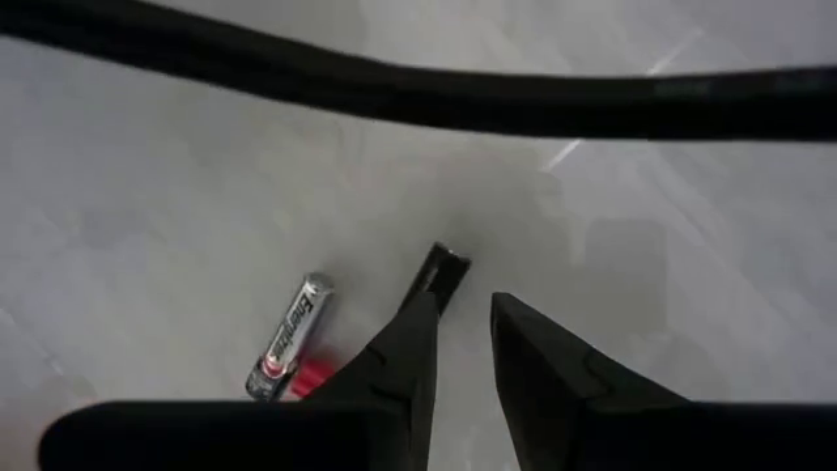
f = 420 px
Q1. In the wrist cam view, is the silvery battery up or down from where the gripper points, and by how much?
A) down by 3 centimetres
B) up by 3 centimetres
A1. A

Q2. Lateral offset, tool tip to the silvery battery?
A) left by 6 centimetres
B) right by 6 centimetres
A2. A

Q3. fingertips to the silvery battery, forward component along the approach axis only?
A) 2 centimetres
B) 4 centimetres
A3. A

